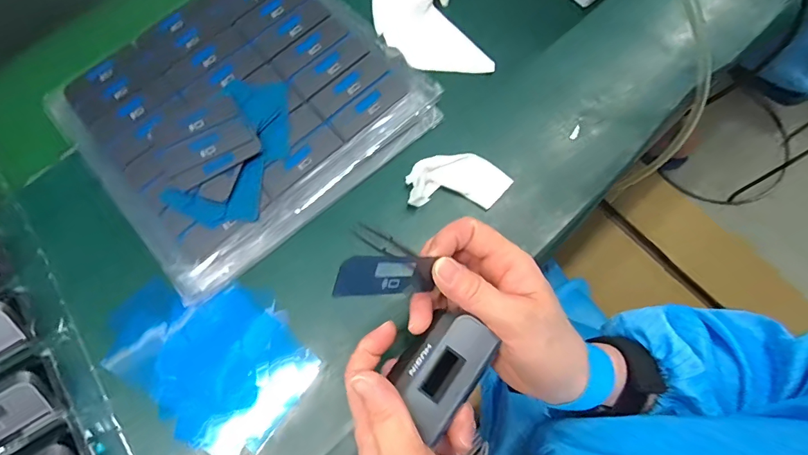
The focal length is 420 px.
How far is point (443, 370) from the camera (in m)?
0.238
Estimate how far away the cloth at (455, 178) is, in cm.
34.2
